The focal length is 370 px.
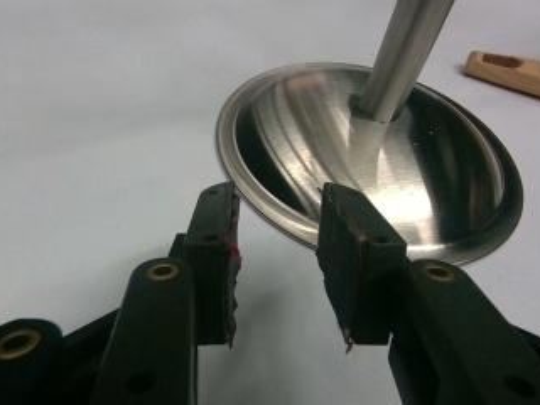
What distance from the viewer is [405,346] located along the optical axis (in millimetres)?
68

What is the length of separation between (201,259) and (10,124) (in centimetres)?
15.1

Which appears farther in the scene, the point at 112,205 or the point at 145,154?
the point at 145,154

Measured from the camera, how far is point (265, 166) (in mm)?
162

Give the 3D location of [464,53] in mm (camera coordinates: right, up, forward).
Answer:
(140, 108, 274)

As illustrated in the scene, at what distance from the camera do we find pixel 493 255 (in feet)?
0.497

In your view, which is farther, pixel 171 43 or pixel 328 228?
pixel 171 43

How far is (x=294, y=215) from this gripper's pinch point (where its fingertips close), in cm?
3.5

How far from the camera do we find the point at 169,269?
73 millimetres

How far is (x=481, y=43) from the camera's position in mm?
289

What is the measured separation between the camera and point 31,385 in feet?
0.154

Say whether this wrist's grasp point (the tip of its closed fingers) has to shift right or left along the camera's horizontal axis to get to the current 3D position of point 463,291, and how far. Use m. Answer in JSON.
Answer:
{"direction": "right", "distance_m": 0.032}

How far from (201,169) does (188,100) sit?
54mm

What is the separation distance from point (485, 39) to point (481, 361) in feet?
1.038

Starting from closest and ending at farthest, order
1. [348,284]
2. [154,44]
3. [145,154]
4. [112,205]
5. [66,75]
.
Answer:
[348,284]
[112,205]
[145,154]
[66,75]
[154,44]

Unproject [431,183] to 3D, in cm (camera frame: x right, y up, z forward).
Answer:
(7.2, 0.9, 16.9)

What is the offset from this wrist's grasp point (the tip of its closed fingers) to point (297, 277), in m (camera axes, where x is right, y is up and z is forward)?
(0.008, -0.025, 0.021)

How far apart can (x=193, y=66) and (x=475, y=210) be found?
16.8 cm

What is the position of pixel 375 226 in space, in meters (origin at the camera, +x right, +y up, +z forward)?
(0.023, -0.005, 0.081)

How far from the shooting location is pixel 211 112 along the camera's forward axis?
191 millimetres

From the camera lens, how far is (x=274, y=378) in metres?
0.109

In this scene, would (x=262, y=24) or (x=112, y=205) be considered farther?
(x=262, y=24)

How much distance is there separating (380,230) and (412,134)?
0.403ft

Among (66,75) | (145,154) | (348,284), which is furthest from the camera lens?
(66,75)

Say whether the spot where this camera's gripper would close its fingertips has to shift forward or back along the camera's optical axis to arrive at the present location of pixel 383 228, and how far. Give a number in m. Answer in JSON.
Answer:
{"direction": "back", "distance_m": 0.031}

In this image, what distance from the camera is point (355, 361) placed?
4.55 inches

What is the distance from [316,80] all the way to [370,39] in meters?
0.088
